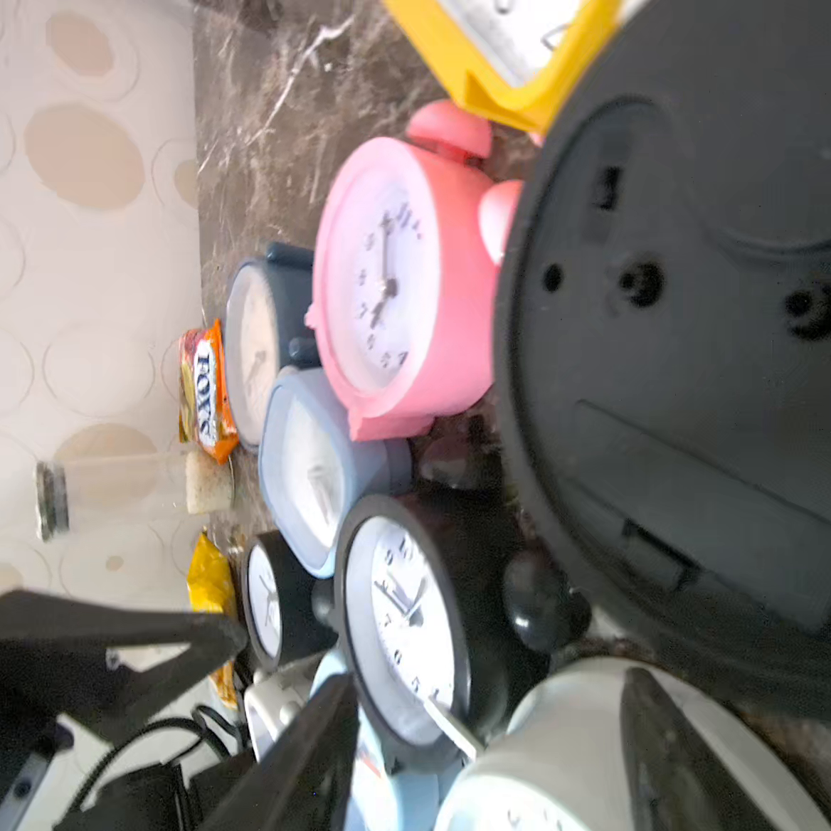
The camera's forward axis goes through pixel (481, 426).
1. the fingertips are the origin. camera axes are x forward, y left, z up. where is the marble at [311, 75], in inches?
(8.7, 4.6, 10.5)
2. Describe the pink alarm clock's position with the gripper's fingertips as the reference point: three values x, y, z in inches, camera axes x forward, y left, z up.
(4.1, 1.3, 4.4)
